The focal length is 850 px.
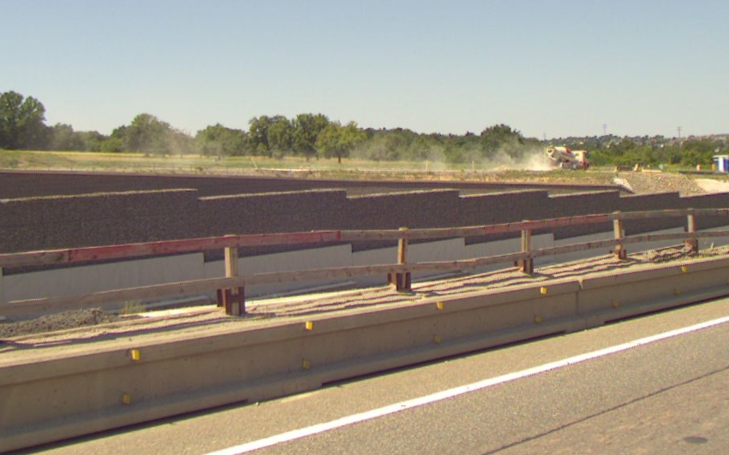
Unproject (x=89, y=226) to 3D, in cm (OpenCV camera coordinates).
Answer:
(-1228, -6, 3702)

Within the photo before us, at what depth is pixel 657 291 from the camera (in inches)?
402

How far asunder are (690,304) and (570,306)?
8.10 ft

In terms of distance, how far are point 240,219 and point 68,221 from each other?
30.6 feet

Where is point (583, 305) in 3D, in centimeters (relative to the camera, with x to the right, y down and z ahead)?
(223, 76, 909)

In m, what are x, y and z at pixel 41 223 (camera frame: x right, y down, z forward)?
(-13.88, -0.14, 35.44)

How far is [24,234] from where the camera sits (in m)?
34.9

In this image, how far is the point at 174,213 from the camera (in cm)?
4011

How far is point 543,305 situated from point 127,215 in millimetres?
32446

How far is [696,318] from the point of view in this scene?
9.40 metres

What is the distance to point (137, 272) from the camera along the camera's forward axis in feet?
126

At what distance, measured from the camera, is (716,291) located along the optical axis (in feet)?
36.5

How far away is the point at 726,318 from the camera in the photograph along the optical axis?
9.33 m

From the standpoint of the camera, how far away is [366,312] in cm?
1256

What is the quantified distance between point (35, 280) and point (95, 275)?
2755 millimetres

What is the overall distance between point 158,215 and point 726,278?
31.4 m

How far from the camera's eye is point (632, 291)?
9.82 metres

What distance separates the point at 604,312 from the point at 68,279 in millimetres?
31036
